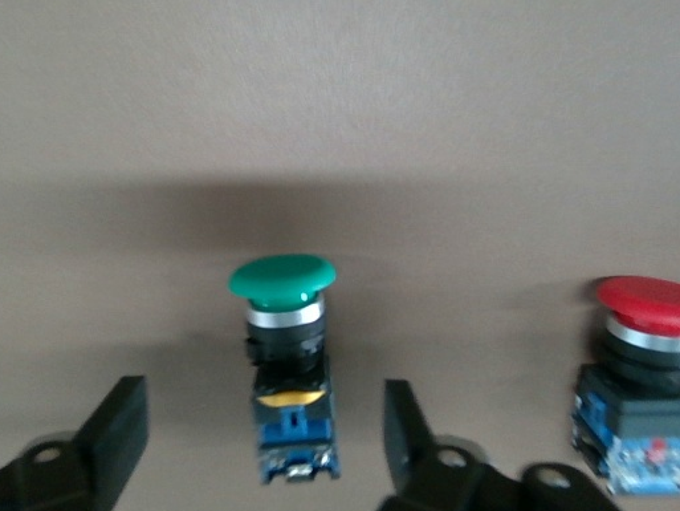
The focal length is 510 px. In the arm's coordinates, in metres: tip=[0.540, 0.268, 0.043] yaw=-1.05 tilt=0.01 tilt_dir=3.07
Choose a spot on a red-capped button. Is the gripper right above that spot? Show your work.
Red-capped button: pixel (654, 305)
Spot straight below the gripper: (271, 384)
Error right in the image ≈ 0.136 m
Error up in the image ≈ 0.024 m
Image right, in the arm's axes = (cos(yaw), sin(yaw)) = (cos(-1.05), sin(-1.05)) = (0.498, -0.867)
Image up, in the arm's axes = (-sin(yaw), cos(yaw)) = (0.867, 0.498)
Move = error right · image right + error up · image up = 0.136 · (0.498, -0.867) + 0.024 · (0.867, 0.498) = (0.089, -0.106) m
Goal = tip + move = (0.540, 0.268) + (0.089, -0.106) = (0.629, 0.162) m
Length of the move = √(0.089² + (-0.106)²) = 0.138 m
Lined up (within 0.02 m)? 0.138 ≥ 0.02, so no
